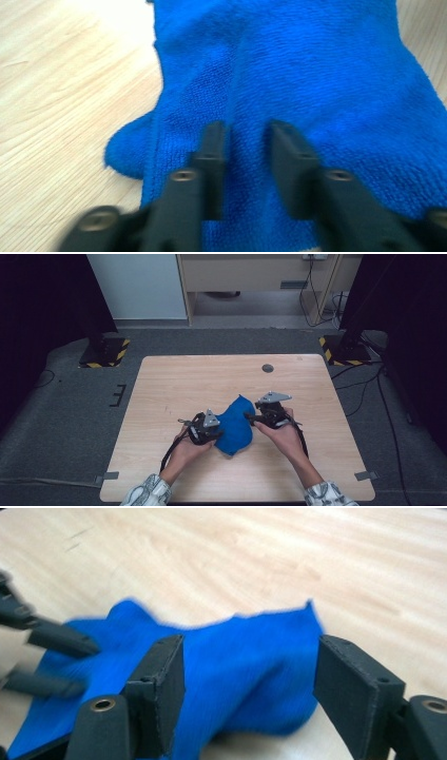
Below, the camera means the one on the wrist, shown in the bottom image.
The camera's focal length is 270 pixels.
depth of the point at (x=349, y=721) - 79 mm
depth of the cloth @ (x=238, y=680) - 157 mm
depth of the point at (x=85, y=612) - 248 mm
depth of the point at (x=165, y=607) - 244 mm
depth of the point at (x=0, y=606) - 153 mm
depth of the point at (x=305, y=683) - 170 mm
